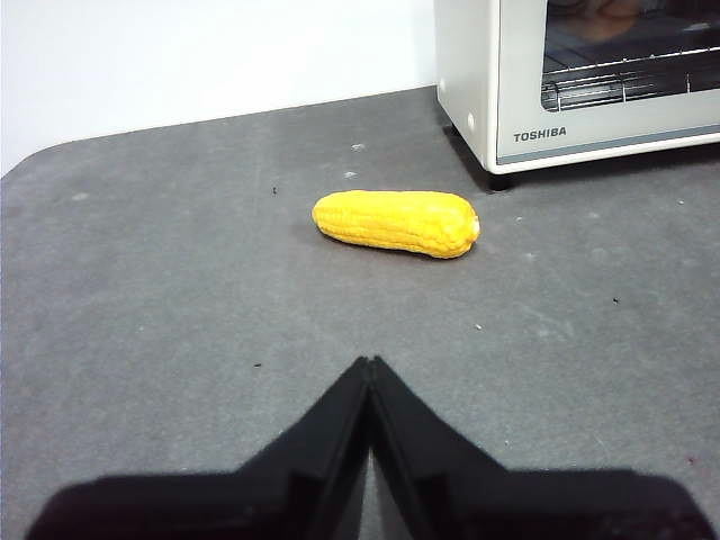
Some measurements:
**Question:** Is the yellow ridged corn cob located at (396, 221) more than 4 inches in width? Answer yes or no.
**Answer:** no

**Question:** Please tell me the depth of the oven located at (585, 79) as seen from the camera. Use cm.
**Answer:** about 37.4 centimetres

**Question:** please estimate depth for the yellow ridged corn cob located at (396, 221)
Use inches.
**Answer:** about 14.0 inches

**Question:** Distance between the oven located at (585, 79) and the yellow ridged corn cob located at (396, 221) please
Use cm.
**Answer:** about 17.5 centimetres

